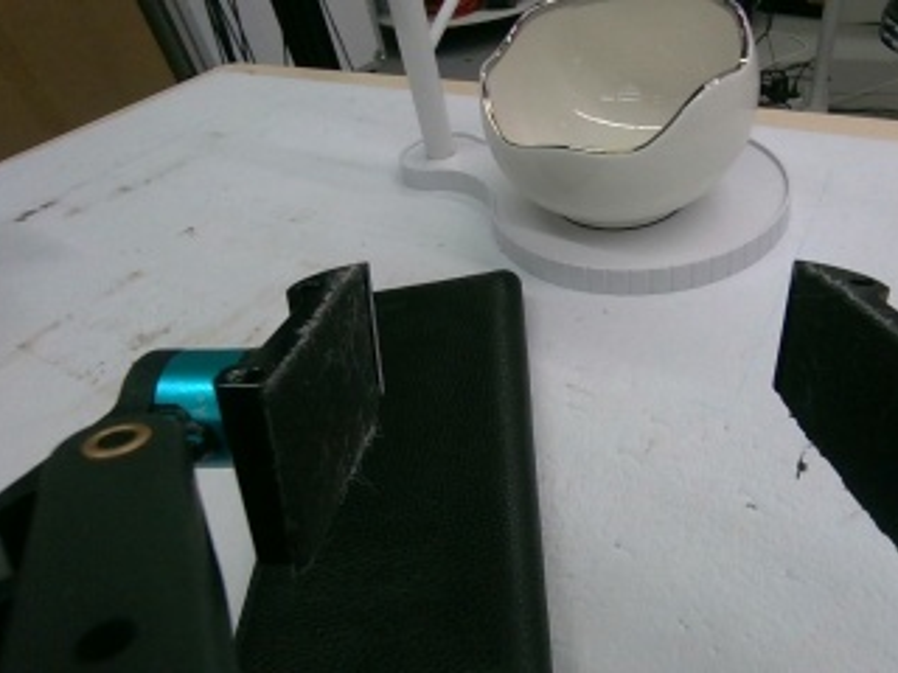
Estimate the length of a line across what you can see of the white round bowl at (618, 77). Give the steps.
Real span ≈ 12.5 cm
Opposite edges: (484, 113), (753, 113)
Span in pixels = 753 − 484 = 269 px
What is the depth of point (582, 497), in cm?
21.9
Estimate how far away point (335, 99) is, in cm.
57.3
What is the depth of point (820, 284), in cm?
9.8
